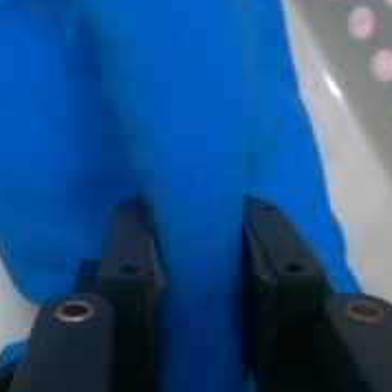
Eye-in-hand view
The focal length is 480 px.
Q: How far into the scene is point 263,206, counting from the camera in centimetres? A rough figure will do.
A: 10
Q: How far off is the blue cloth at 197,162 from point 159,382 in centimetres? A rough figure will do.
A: 4
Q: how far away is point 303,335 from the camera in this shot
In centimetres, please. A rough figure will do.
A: 8
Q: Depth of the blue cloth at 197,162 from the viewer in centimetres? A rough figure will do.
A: 9
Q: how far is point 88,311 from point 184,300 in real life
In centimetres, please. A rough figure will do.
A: 2
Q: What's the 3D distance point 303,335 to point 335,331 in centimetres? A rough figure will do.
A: 1
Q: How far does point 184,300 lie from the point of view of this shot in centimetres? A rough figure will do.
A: 9
